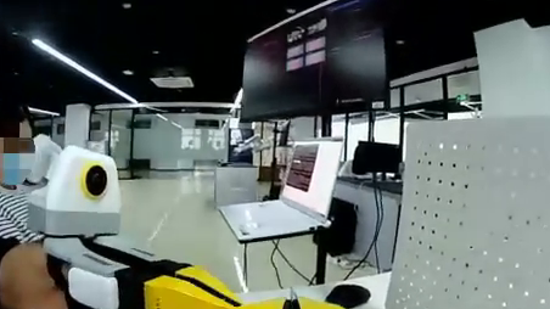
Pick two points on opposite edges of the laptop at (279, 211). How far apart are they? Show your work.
Physical span ≈ 34.3 cm
Opposite edges: (243, 242), (340, 159)
Span in the image = √((340 − 243)² + (242 − 159)²) = 128 px
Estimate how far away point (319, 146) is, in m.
0.815
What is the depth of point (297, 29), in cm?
72.9
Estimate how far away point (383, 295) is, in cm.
51.4
